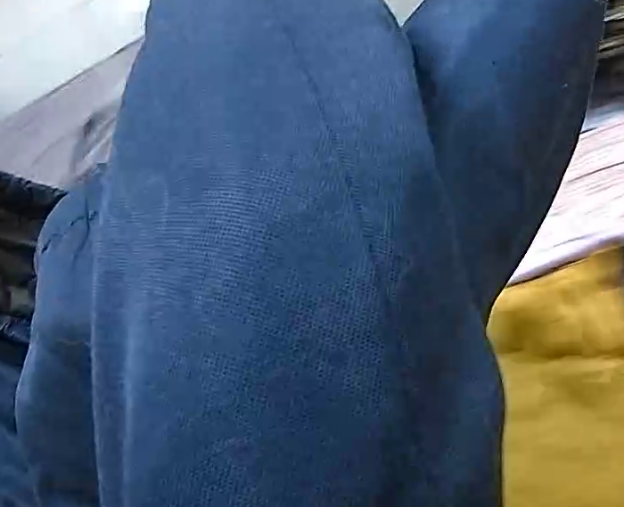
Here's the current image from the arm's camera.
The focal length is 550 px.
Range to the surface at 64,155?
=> Around 46.3 inches.
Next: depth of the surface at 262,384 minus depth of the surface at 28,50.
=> Looks like -59.1 inches.
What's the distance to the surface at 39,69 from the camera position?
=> Around 63.8 inches.
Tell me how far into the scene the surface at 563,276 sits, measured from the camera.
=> Approximately 16.9 inches.
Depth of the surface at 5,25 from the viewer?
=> It's about 58.7 inches away.
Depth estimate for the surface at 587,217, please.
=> 18.3 inches.
